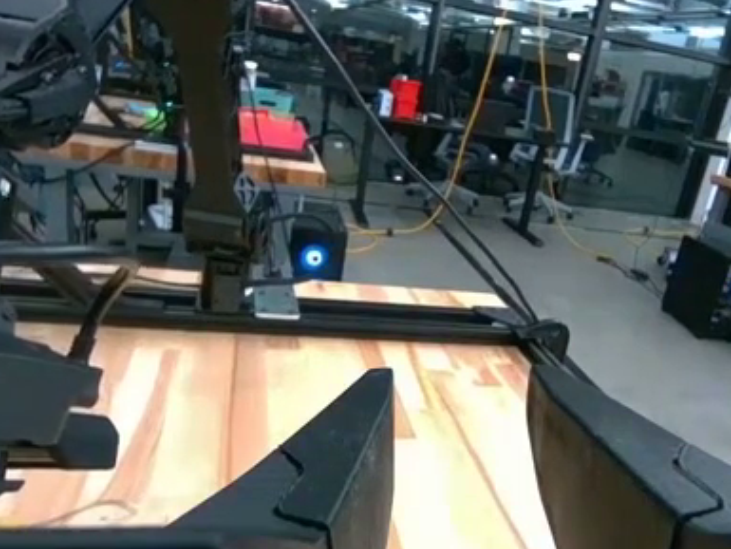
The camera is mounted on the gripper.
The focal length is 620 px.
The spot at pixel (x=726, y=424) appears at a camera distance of 238cm.
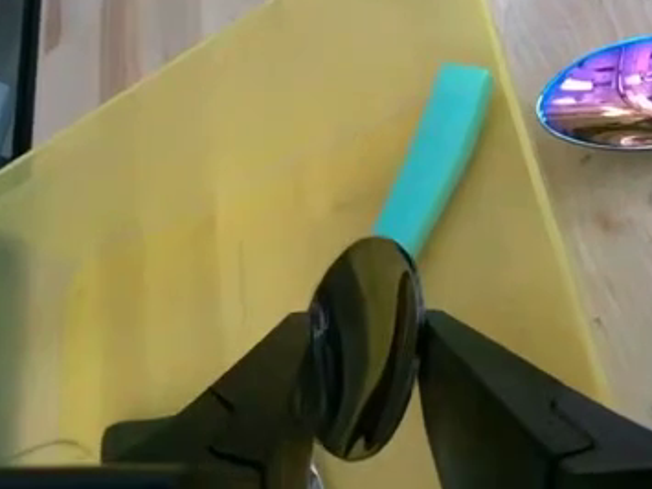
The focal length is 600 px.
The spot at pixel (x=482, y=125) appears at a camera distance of 20cm.
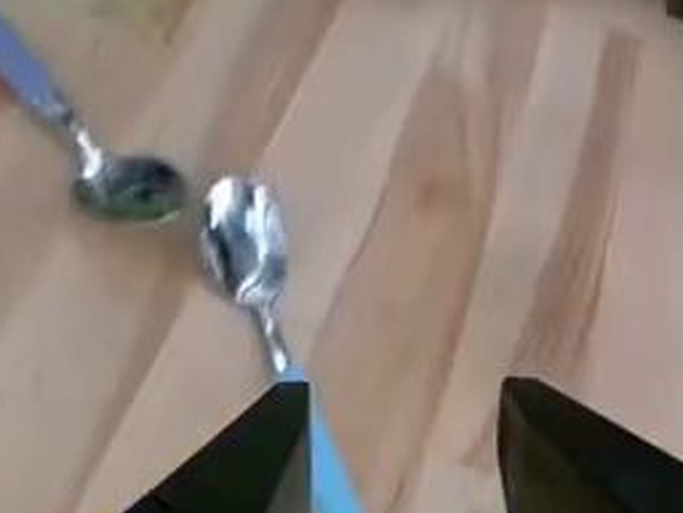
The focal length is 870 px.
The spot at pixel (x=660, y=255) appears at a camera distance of 32cm.
